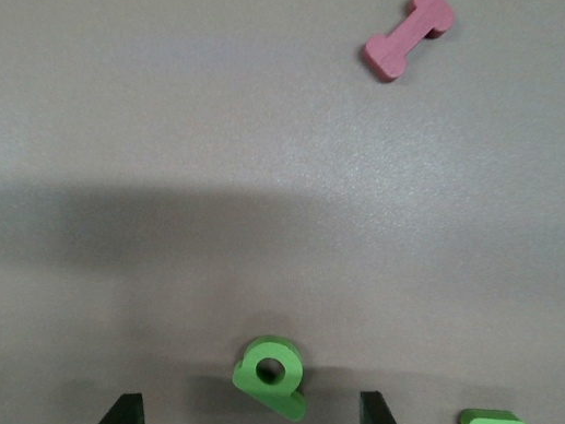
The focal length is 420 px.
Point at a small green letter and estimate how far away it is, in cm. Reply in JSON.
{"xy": [275, 392], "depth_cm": 16.3}
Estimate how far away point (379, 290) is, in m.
0.167
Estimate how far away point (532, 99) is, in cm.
16.1
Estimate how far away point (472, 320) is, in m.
0.170
